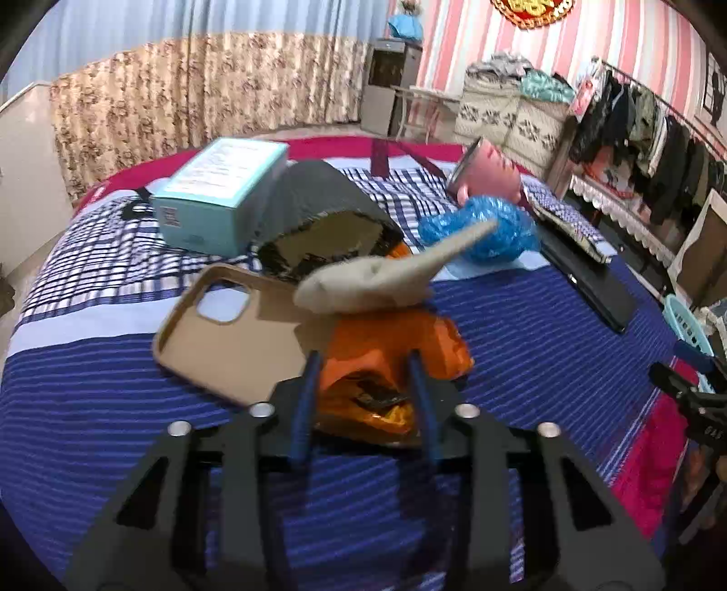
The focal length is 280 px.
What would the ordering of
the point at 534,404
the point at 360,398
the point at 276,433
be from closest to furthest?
the point at 276,433
the point at 360,398
the point at 534,404

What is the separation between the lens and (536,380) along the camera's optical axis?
0.145 m

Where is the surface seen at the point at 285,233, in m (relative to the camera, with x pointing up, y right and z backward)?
(0.027, -0.038, -0.130)

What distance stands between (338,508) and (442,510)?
4.5 cm

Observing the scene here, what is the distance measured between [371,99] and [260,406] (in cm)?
291.9

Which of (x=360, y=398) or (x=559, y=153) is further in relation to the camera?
(x=559, y=153)

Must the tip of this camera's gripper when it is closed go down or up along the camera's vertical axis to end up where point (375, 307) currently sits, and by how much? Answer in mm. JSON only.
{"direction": "up", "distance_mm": 28}

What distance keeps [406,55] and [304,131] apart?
1210 mm

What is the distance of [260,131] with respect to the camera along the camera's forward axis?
2.038m

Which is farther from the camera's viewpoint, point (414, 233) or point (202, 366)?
point (414, 233)

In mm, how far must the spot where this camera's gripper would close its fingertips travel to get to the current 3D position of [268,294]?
71

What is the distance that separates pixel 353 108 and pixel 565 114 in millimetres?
2035

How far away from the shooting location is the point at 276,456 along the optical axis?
0.198 ft

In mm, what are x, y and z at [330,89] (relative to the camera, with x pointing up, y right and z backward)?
(1889, -315, -2160)

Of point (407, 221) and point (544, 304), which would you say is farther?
point (407, 221)

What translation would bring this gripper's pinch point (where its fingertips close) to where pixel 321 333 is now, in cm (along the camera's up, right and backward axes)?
(1.1, -2.2, -1.8)

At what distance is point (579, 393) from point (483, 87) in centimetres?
213.8

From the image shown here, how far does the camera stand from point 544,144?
1426 mm

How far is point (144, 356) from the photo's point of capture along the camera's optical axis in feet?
0.372

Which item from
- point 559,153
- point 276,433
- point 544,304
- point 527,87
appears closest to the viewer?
point 276,433

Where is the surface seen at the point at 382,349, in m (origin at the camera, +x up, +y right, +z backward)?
(-0.023, 0.007, -0.107)

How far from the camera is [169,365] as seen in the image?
0.110 meters

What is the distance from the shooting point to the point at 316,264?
0.158 m

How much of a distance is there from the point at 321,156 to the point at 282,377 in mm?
257

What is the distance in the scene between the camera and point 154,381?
0.351 feet

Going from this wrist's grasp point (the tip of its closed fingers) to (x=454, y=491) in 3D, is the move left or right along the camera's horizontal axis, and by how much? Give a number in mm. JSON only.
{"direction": "right", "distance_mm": 41}

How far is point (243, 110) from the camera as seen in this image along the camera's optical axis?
178.7 centimetres
